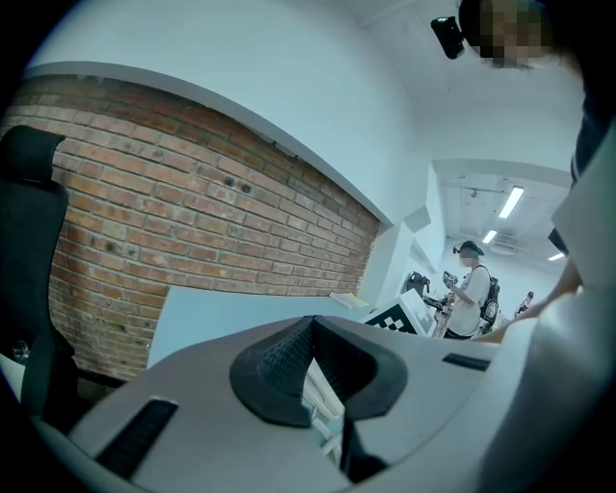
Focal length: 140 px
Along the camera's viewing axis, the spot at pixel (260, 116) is thirty-eight centimetres out.
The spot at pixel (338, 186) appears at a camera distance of eighty centimetres.
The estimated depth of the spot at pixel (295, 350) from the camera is eight centimetres.
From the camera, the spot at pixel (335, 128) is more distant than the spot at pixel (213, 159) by thirteen centimetres.
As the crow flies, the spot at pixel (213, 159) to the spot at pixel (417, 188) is one hundred thirty-seven centimetres.
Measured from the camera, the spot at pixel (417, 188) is ninety-nine centimetres away.
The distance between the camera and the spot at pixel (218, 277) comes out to fifty-four centimetres.
